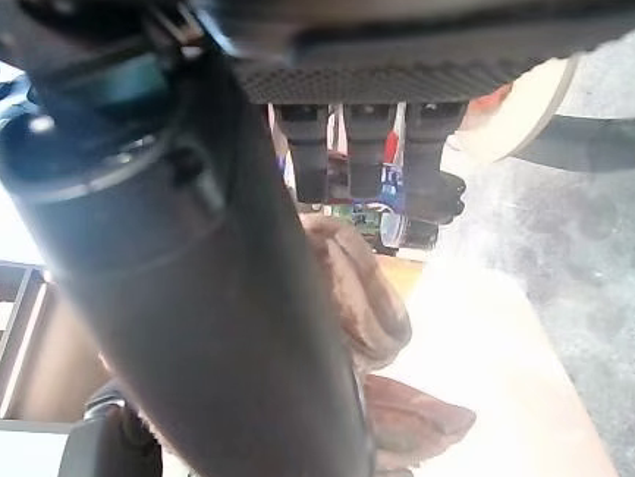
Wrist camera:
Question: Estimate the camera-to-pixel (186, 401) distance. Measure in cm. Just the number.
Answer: 7.7

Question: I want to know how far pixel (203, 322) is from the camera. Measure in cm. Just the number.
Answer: 6.8

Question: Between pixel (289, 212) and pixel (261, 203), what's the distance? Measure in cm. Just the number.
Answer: 0.7

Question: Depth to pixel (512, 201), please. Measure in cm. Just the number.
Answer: 96.2

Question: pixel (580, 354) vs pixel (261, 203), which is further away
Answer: pixel (580, 354)

